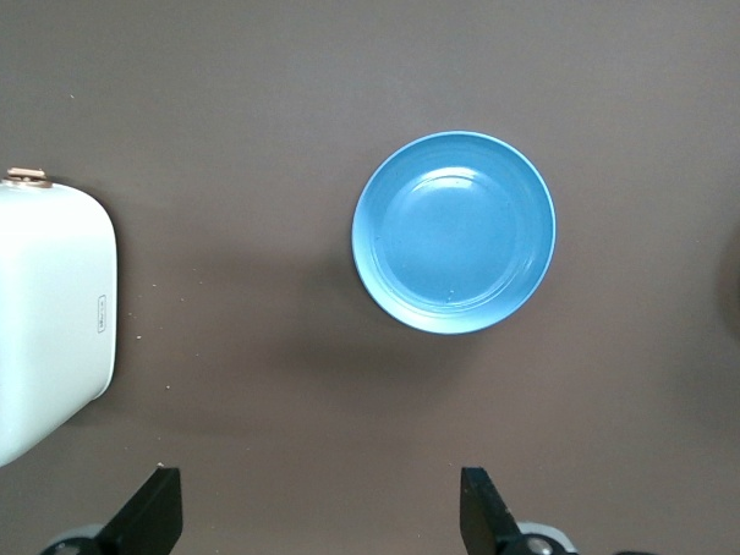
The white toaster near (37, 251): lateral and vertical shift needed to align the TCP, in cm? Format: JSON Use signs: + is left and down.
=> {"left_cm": 23.4, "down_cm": -8.1}
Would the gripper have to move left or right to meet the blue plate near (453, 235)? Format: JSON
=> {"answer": "right"}
